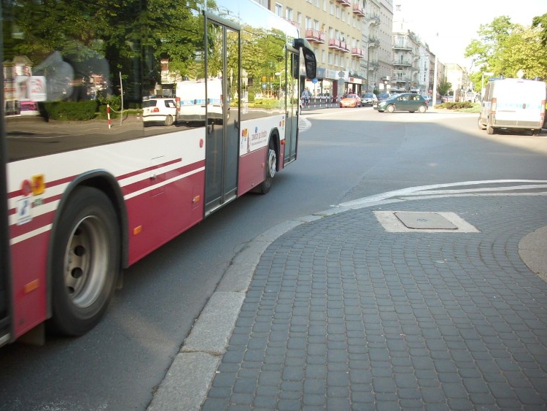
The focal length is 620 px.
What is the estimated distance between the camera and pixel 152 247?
5452 mm

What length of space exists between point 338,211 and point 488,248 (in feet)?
8.89

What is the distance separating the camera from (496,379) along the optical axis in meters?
3.61

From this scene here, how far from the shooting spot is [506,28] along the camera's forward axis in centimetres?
7749

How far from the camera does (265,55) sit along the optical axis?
9537mm

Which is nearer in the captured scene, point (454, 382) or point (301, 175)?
point (454, 382)

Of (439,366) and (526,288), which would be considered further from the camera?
(526,288)

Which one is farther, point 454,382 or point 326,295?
point 326,295

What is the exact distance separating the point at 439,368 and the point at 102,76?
303cm

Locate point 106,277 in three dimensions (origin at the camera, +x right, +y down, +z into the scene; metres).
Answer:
(-1.25, 0.53, 4.59)

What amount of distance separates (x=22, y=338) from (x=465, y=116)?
43.9m

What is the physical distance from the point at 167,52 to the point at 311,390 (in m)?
3.44

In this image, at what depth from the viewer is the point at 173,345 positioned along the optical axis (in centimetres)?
420

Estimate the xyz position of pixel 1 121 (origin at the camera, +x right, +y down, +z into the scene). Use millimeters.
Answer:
(-1424, -439, 3196)

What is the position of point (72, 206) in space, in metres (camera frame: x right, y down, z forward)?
(-1.30, 0.01, 3.97)

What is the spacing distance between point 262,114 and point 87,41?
564cm

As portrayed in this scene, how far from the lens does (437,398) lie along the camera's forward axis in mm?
3384

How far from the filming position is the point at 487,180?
43.1 feet

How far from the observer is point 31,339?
3.77m

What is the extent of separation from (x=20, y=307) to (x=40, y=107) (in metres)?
1.16

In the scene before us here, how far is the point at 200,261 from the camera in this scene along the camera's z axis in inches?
250

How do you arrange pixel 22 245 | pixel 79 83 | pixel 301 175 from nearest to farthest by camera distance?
1. pixel 22 245
2. pixel 79 83
3. pixel 301 175

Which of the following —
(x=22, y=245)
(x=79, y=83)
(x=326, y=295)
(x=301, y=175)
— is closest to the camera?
(x=22, y=245)
